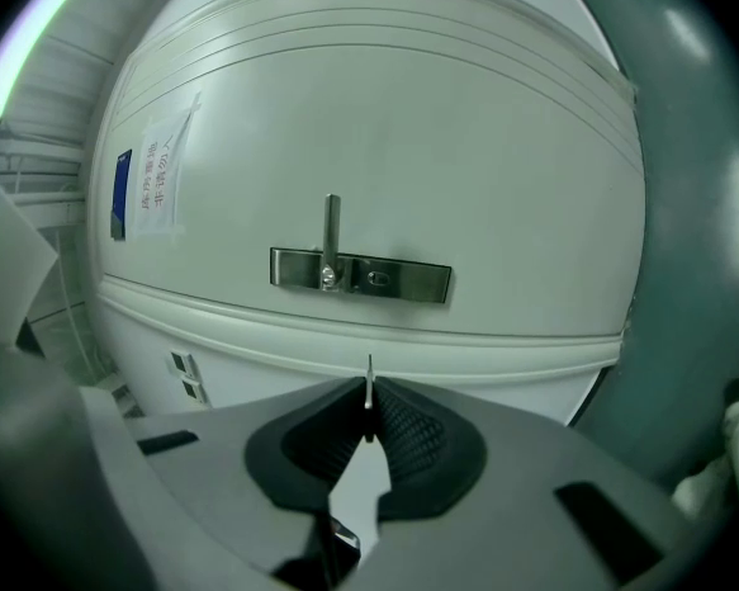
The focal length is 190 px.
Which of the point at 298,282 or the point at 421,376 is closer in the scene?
the point at 298,282

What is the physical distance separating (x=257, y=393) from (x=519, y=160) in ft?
2.597

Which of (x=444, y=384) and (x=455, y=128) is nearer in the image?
(x=455, y=128)

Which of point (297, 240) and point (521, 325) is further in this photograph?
point (521, 325)

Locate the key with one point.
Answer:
(370, 376)

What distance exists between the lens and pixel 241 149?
26.7 centimetres

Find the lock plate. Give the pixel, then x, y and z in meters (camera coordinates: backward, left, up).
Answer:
(359, 273), at (-0.325, 0.017, 0.038)

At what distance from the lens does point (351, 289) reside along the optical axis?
0.333m

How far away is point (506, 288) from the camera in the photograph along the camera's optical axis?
33.6 cm

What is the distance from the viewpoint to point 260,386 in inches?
16.71

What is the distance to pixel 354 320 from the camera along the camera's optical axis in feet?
1.187

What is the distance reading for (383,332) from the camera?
369mm

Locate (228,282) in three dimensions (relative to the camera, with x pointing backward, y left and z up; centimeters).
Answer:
(-34.7, 29.3, 2.5)

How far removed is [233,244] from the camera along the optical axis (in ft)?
1.058

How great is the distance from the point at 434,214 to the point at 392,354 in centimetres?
27.0

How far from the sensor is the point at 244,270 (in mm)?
338

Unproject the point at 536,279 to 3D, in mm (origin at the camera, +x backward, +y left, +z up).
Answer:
(-328, -355, 29)

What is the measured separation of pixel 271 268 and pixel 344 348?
20.5 cm

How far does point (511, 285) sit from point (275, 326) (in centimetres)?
48.7
